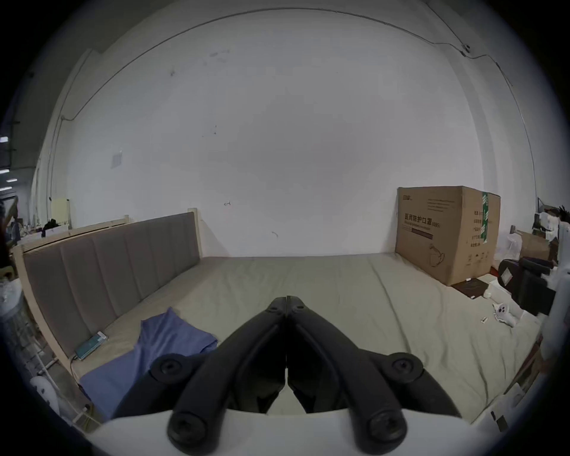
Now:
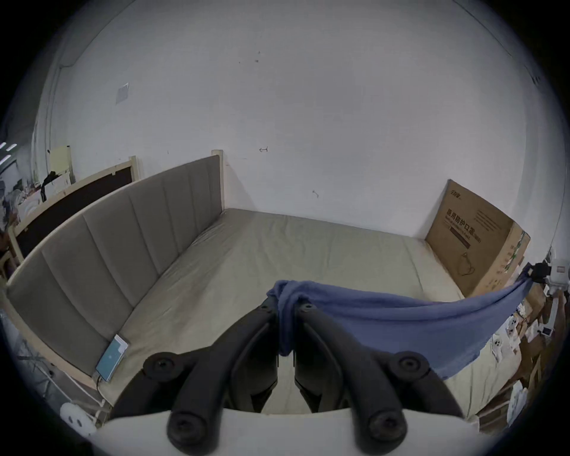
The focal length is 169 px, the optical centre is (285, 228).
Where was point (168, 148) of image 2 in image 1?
[154, 209]
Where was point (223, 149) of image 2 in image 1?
[197, 207]
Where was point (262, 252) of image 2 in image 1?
[227, 282]
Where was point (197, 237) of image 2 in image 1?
[176, 276]
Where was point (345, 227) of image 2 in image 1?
[307, 257]
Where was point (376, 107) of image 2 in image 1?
[309, 148]
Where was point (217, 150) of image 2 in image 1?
[192, 208]
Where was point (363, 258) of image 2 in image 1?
[320, 276]
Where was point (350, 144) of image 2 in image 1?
[294, 185]
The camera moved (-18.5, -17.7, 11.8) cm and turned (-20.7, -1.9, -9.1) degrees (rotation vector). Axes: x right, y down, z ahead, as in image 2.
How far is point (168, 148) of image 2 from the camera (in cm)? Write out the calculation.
Match in image 1: (154, 209)
Lens distortion: too large to triangulate
Depth by eye ≈ 92.4 cm
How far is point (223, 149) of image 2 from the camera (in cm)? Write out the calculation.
Match in image 1: (197, 207)
Lens distortion: too large to triangulate
Depth by eye ≈ 90.7 cm
